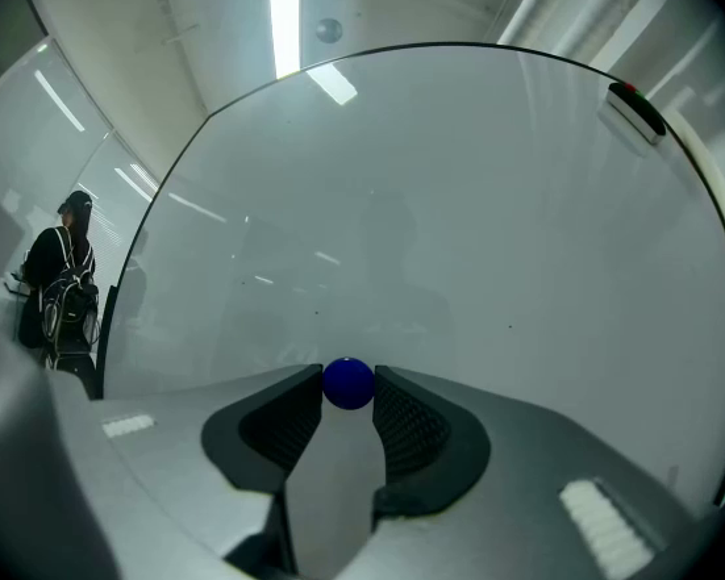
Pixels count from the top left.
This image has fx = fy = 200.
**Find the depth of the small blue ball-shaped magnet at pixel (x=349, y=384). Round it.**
Approximately 11cm

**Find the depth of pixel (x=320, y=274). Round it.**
Approximately 15cm

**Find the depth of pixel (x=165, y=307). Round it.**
Approximately 19cm

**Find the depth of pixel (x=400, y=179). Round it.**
Approximately 15cm

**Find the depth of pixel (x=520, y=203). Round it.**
Approximately 12cm

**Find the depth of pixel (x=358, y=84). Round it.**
Approximately 21cm

